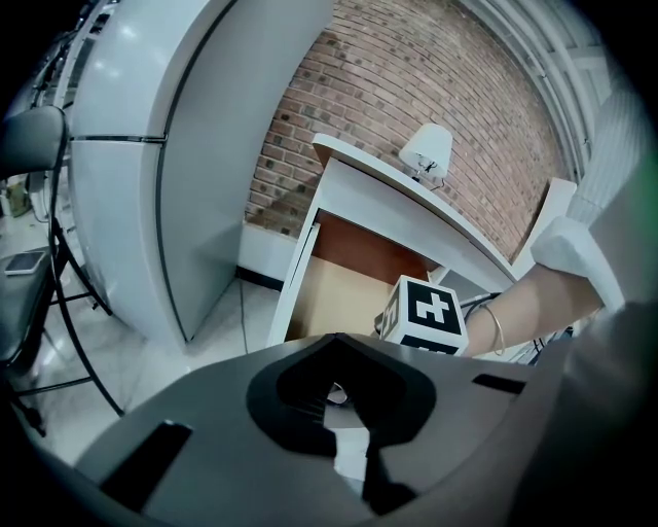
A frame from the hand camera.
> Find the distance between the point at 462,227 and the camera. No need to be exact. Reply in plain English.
It's roughly 8 inches from the lens.
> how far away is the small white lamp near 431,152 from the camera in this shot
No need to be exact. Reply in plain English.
Close to 18 inches.
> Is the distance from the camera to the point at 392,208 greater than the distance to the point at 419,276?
No
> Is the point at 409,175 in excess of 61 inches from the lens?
No
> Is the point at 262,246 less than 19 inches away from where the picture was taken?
No
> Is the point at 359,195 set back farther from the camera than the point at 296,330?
No
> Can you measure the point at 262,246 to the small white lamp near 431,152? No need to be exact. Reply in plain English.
That's roughly 35 inches.
